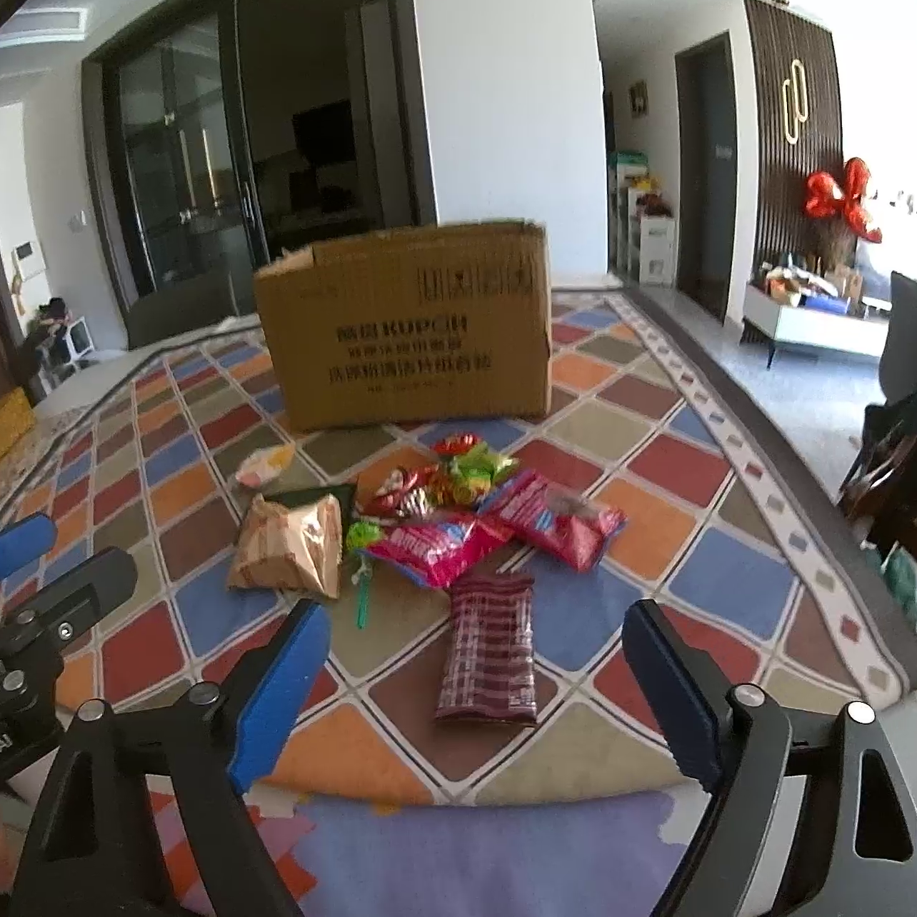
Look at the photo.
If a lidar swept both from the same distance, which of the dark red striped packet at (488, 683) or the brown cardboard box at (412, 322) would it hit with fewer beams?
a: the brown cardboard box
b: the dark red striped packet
b

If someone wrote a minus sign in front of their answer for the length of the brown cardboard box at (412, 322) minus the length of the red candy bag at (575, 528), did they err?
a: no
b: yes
b

